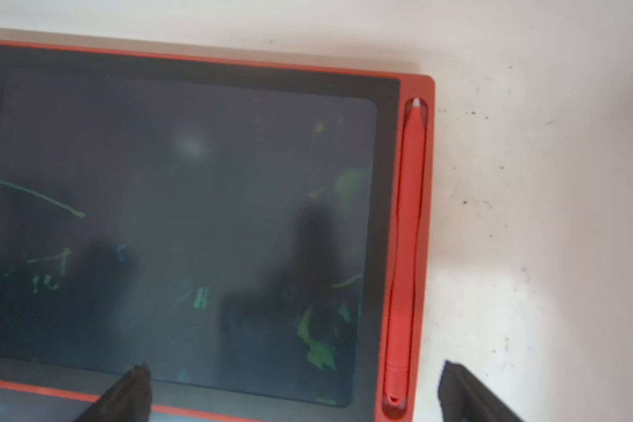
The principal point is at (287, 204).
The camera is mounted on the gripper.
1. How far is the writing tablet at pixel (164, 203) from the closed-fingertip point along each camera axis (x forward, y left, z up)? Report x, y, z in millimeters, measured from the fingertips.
(51, 58, 49)
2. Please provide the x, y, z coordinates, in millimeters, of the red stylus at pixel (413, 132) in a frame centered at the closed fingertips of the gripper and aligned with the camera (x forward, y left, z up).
(40, -50, 77)
